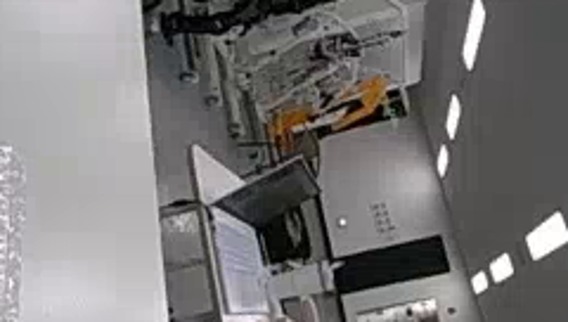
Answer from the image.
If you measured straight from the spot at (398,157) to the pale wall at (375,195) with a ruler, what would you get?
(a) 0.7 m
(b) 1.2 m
(a) 0.7 m
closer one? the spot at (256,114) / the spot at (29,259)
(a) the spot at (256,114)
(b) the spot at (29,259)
(b) the spot at (29,259)
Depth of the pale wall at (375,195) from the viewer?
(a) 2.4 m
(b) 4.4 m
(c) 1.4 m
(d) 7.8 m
(d) 7.8 m
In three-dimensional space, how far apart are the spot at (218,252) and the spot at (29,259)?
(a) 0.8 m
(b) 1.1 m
(a) 0.8 m
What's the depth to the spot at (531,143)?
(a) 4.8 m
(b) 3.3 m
(a) 4.8 m
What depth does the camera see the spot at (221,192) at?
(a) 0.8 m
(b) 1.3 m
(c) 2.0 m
(b) 1.3 m
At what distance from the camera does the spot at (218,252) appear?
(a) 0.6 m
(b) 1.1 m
(b) 1.1 m
